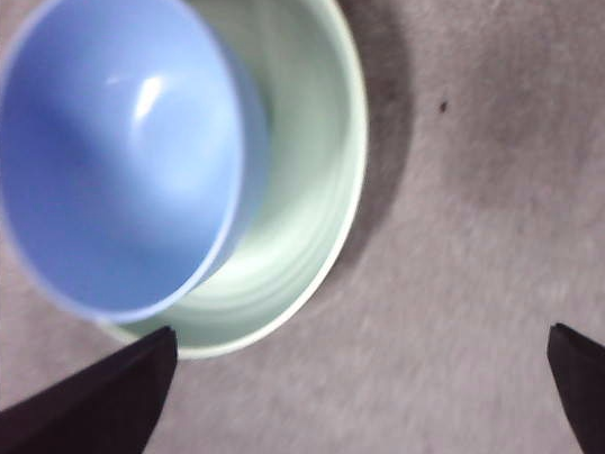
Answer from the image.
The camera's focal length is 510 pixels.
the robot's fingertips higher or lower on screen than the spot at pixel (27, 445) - higher
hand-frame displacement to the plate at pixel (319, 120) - 2.0 cm left; 3.1 cm up; 12.8 cm forward
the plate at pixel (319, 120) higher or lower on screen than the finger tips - higher
